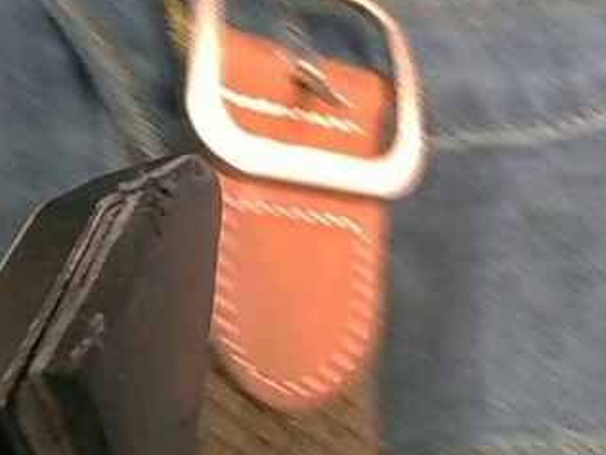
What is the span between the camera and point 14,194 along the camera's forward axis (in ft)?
0.379

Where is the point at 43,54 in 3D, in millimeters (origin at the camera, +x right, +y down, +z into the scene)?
(-41, -28, 126)

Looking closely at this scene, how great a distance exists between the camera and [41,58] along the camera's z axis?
0.126m

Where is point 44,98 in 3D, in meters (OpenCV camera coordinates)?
(-0.040, -0.020, 0.123)

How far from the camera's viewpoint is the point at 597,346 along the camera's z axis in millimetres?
135

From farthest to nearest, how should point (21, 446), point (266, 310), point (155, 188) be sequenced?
point (266, 310), point (155, 188), point (21, 446)

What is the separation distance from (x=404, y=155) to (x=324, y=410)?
0.047m

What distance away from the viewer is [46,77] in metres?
0.125

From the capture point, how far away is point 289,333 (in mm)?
118

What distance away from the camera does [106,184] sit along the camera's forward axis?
0.281 ft

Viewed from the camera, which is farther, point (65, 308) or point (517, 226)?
point (517, 226)

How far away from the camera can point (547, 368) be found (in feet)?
0.429

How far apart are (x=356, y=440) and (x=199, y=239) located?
41mm

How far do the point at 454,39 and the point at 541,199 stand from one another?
0.129 feet

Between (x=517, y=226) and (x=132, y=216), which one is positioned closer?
(x=132, y=216)

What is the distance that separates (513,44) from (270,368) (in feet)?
0.299

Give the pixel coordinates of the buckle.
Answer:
(304,92)

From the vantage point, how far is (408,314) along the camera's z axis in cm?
12.9
